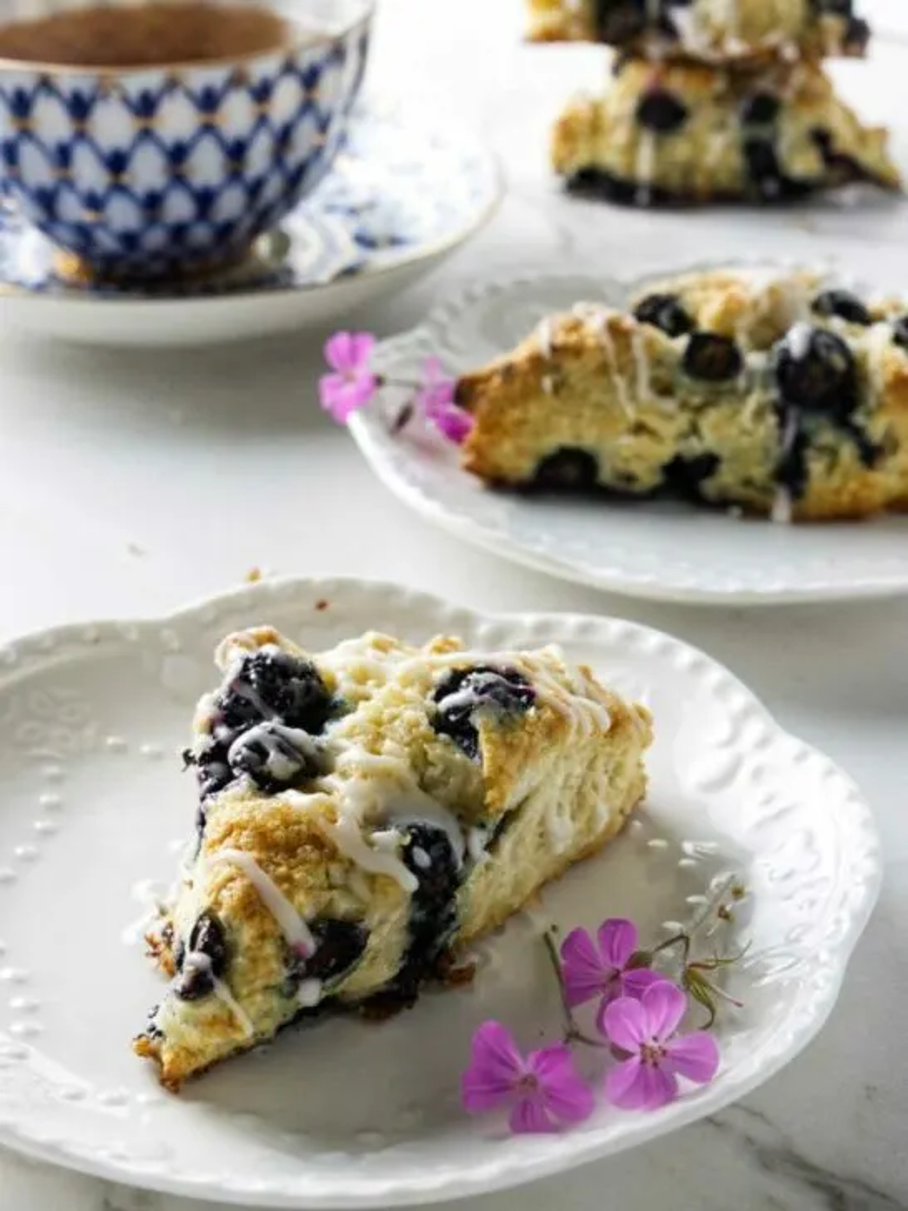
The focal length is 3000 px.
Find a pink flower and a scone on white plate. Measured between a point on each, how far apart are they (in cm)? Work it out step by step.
Pink flower: pixel (524, 1082), depth ~ 49.0 cm
Scone on white plate: pixel (375, 827), depth ~ 51.5 cm
Difference in the image plane ~ 4.7 cm
Depth difference = 51.5 - 49.0 = 2.5 cm
Distance = sqrt(difference in the image plane**2 + depth difference**2) = sqrt(4.7**2 + 2.5**2) = 5.3 cm
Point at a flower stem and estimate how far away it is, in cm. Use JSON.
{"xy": [566, 1008], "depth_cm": 51.8}
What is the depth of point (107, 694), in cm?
59.9
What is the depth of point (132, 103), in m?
0.73
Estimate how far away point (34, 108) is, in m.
0.73
